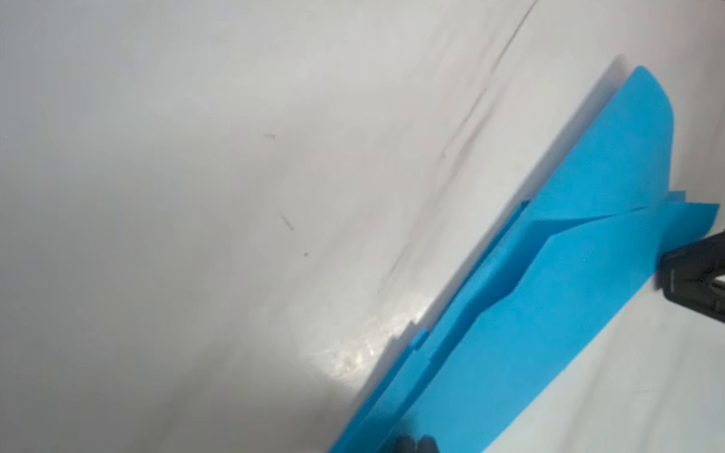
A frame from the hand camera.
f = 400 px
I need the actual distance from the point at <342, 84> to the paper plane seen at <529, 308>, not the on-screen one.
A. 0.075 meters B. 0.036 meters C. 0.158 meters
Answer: A.
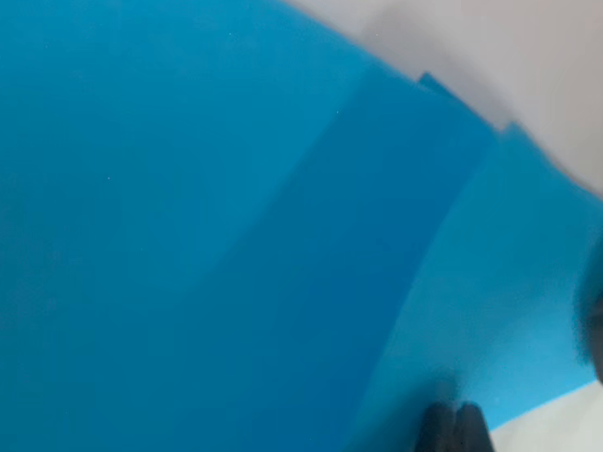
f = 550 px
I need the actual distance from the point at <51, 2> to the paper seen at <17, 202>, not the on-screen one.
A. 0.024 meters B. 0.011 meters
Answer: A.
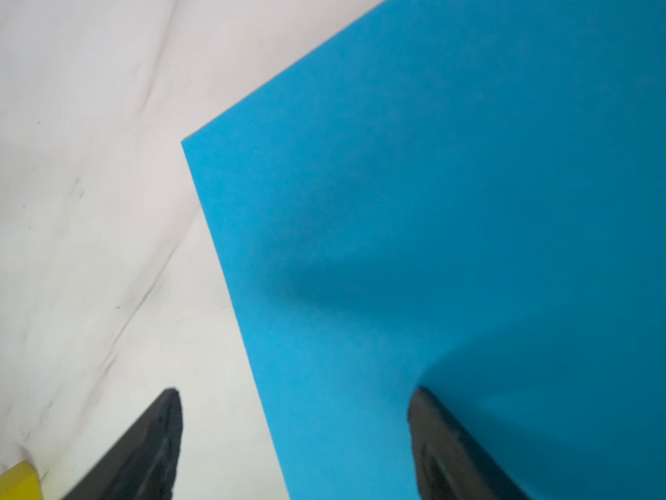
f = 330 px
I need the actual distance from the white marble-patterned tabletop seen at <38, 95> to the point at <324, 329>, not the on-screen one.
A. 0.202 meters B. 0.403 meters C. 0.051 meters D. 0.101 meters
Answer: A.
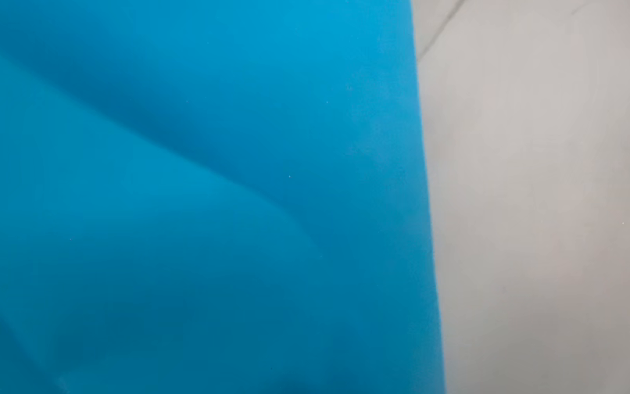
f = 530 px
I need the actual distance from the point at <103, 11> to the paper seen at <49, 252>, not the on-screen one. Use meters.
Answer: 0.030 meters.
